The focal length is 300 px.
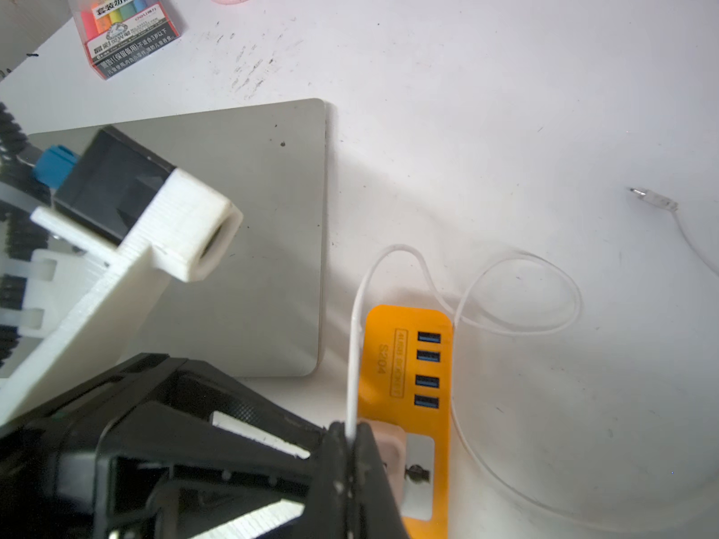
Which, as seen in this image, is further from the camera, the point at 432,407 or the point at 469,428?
the point at 469,428

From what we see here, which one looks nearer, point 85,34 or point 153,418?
point 153,418

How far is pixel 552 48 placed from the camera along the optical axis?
285mm

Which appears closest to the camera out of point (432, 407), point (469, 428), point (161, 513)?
point (161, 513)

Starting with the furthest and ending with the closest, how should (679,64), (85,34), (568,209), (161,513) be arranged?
(85,34) → (679,64) → (568,209) → (161,513)

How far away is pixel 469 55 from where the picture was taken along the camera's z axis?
0.289 m

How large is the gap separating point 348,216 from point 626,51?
28.1 centimetres

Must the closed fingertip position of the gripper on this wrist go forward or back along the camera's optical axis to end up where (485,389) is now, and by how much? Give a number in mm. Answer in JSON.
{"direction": "forward", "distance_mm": 102}

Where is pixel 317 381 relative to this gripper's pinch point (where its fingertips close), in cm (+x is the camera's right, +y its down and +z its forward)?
(-2.4, 2.0, 10.9)

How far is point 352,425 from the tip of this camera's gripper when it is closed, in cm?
0.6

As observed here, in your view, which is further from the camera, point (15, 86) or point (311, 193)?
point (15, 86)

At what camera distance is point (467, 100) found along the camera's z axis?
27.1 cm

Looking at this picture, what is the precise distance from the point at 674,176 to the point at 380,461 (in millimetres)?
296

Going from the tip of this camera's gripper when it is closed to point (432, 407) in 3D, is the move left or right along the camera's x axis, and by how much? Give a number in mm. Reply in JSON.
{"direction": "right", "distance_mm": 42}

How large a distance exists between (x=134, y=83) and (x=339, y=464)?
41.7 centimetres

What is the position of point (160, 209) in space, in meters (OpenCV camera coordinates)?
(-0.065, -0.018, 0.094)

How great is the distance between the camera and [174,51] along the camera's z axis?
32.9 centimetres

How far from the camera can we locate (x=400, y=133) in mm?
265

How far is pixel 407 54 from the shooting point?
296 millimetres

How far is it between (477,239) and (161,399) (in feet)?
0.689

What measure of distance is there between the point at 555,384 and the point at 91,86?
1.689 ft

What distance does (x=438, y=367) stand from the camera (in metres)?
0.164

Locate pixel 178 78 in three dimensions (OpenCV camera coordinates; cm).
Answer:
(-19.7, -19.4, 31.6)

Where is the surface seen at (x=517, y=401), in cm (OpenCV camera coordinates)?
(9.8, 7.6, 19.4)

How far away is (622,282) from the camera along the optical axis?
21.3 cm

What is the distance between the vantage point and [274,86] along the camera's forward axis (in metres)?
0.297

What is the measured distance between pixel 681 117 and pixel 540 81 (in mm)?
106
